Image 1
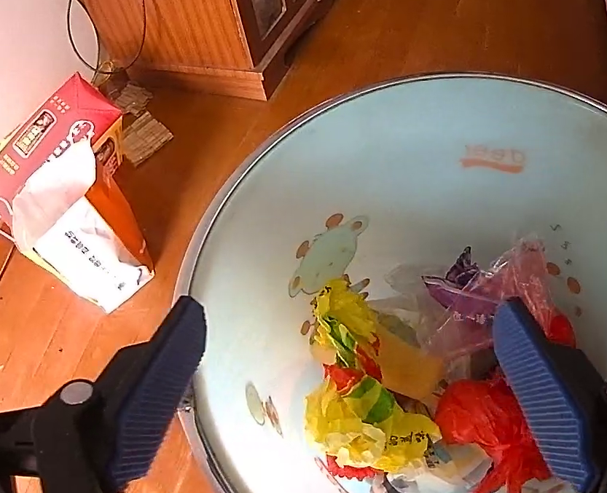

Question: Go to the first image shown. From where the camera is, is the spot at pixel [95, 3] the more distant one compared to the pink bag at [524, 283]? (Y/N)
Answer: Y

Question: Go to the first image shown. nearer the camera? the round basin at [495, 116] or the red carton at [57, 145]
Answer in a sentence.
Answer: The round basin is in front.

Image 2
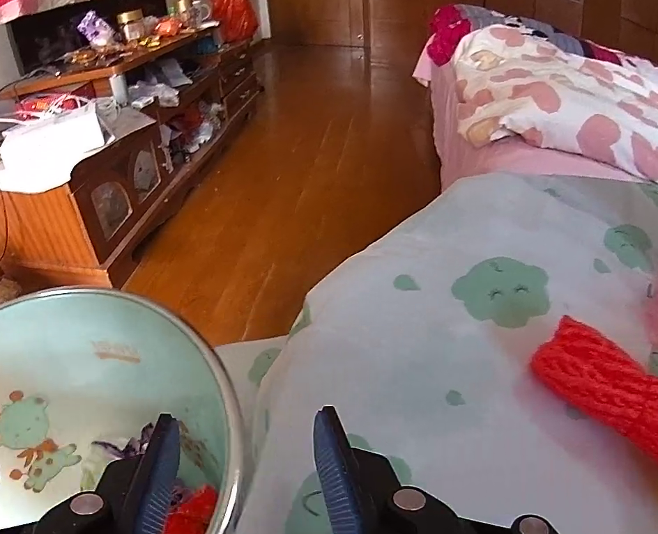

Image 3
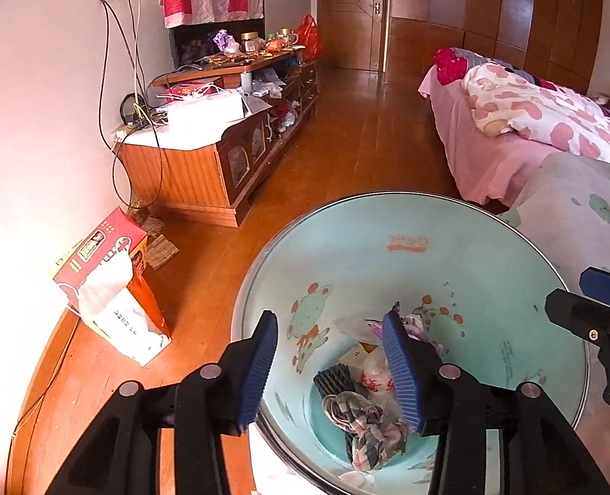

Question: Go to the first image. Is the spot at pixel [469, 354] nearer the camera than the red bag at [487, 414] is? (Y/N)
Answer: N

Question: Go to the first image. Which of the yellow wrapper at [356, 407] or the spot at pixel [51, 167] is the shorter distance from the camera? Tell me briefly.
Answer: the yellow wrapper at [356, 407]

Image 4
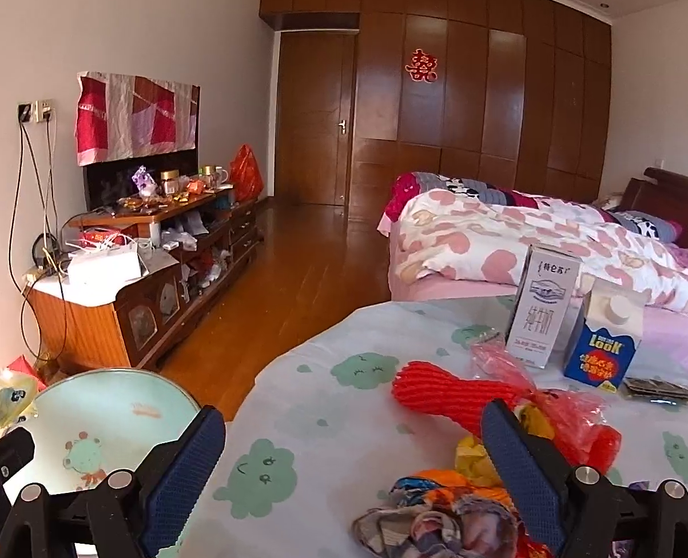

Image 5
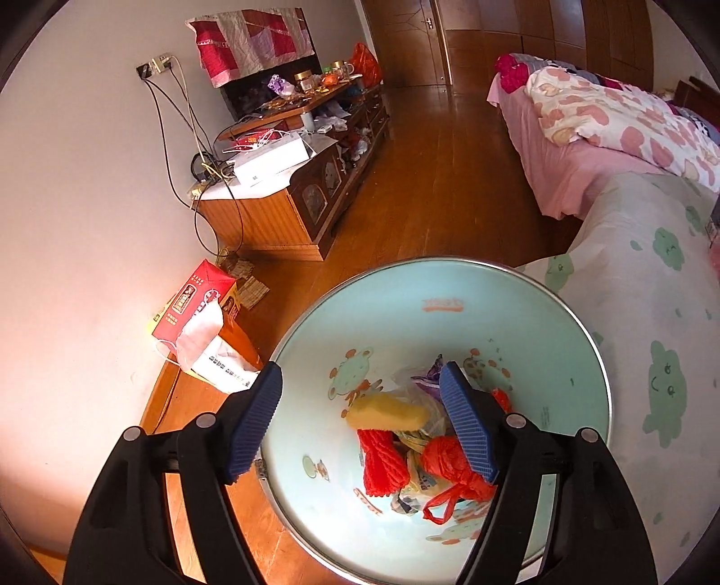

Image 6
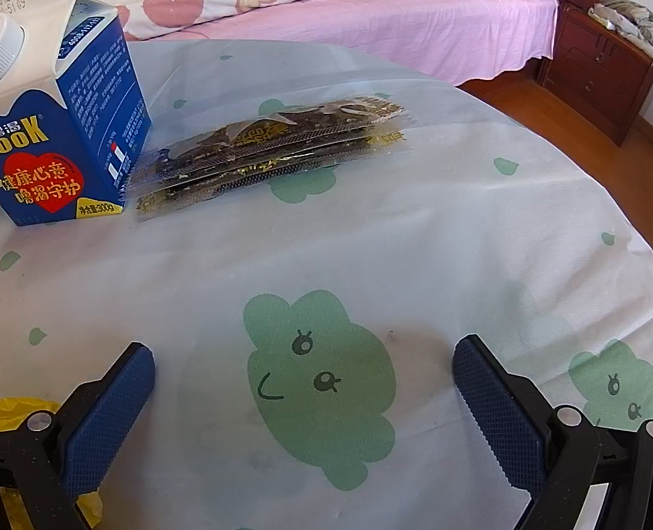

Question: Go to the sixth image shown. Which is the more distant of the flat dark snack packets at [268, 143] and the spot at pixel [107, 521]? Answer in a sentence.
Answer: My answer is the flat dark snack packets at [268, 143].

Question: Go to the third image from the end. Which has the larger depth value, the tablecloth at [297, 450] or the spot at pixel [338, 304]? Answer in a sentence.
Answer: The spot at pixel [338, 304] is farther.

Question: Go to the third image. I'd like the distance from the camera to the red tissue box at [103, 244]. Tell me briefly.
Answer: Depth: 71.8 cm.

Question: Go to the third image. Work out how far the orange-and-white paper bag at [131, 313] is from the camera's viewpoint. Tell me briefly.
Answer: Somewhere near 62.3 cm.

